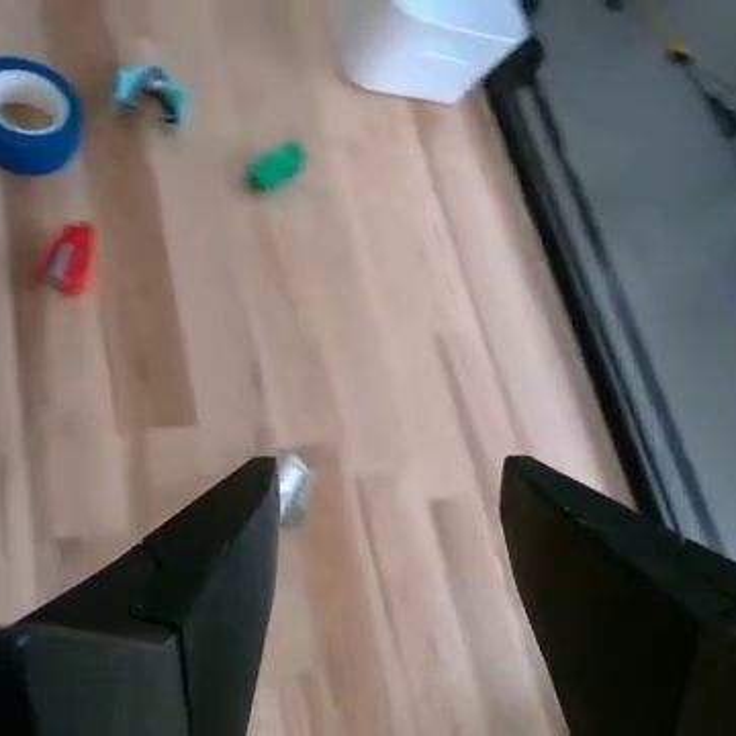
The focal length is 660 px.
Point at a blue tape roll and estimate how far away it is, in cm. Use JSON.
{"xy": [9, 80], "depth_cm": 37.0}
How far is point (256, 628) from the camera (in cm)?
8.9
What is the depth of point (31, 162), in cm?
36.5
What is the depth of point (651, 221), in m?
2.296
